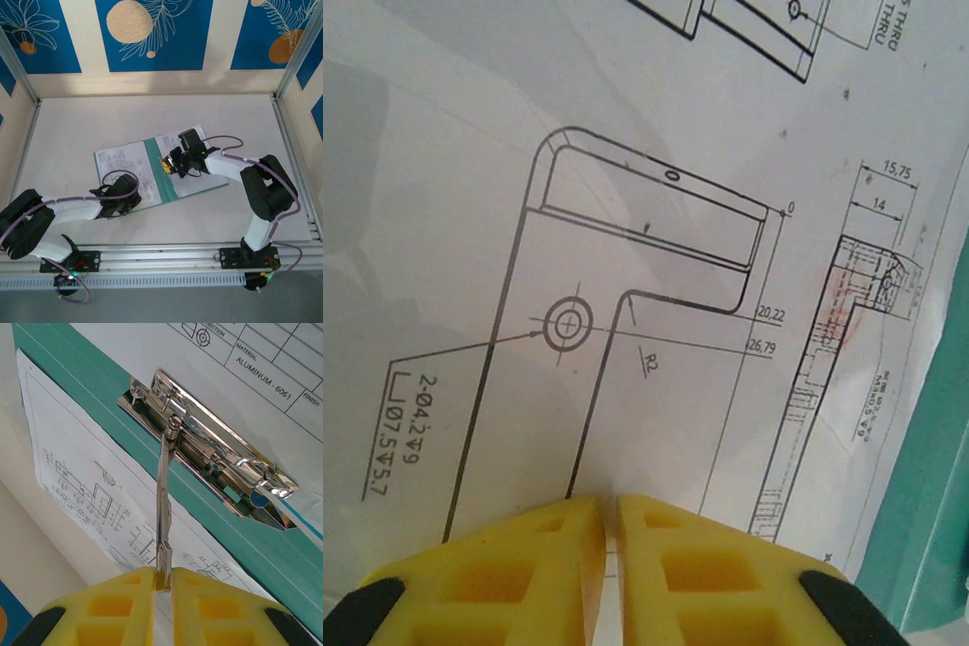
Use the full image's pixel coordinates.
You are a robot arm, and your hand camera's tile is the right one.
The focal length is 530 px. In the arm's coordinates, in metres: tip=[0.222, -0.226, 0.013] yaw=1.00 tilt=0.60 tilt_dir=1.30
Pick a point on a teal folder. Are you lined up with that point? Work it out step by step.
Teal folder: at (953, 511)
Spot straight below the gripper: (599, 519)
Gap right in the image ≈ 0.123 m
Gap up in the image ≈ -0.042 m
Image right, in the arm's axes = (cos(yaw), sin(yaw)) = (cos(1.00), sin(1.00)) = (0.540, 0.841)
Image up, in the arm's axes = (-sin(yaw), cos(yaw)) = (-0.841, 0.540)
Move = gap right × image right + gap up × image up = 0.123 × (0.540, 0.841) + (-0.042) × (-0.841, 0.540) = (0.102, 0.081) m
Goal = tip + move = (0.222, -0.226) + (0.102, 0.081) = (0.324, -0.145) m
Distance to move = √(0.102² + 0.081²) = 0.130 m
Lined up (within 0.02 m)? 0.130 ≥ 0.02, so no
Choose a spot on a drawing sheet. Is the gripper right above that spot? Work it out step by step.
Drawing sheet: at (564, 269)
Spot straight below the gripper: (599, 519)
Gap right in the image ≈ -0.007 m
Gap up in the image ≈ 0.046 m
Image right, in the arm's axes = (cos(yaw), sin(yaw)) = (cos(1.00), sin(1.00)) = (0.540, 0.841)
Image up, in the arm's axes = (-sin(yaw), cos(yaw)) = (-0.841, 0.540)
Move = gap right × image right + gap up × image up = -0.007 × (0.540, 0.841) + 0.046 × (-0.841, 0.540) = (-0.042, 0.019) m
Goal = tip + move = (0.222, -0.226) + (-0.042, 0.019) = (0.180, -0.207) m
Distance to move = √((-0.042)² + 0.019²) = 0.046 m
Lined up (within 0.02 m)? 0.046 ≥ 0.02, so no
